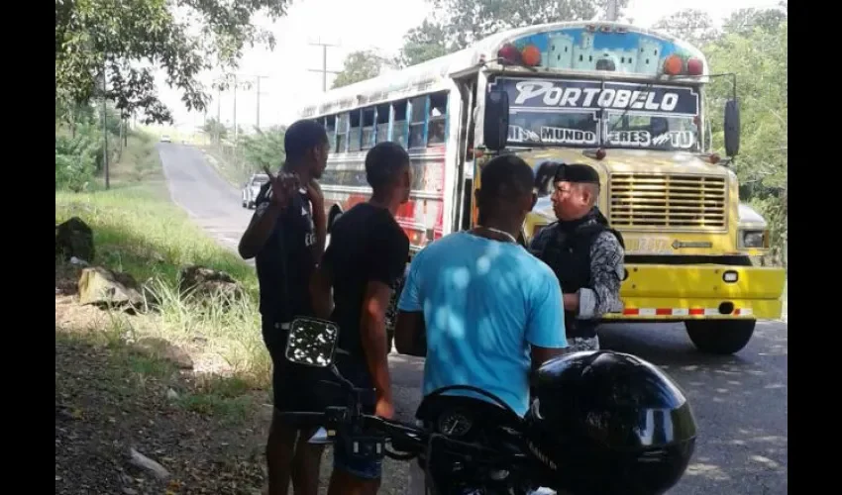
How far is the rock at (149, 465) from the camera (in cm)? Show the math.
Edge pixels: (129, 452), (169, 476)
Actual size ~ 23.1 cm
Apparent size = sqrt((169 - 129)**2 + (476 - 452)**2) = 47 px
Focal length ~ 940 px
Distance = focal length * actual size / apparent size = 940 * 23.1 / 47 = 462.0 cm
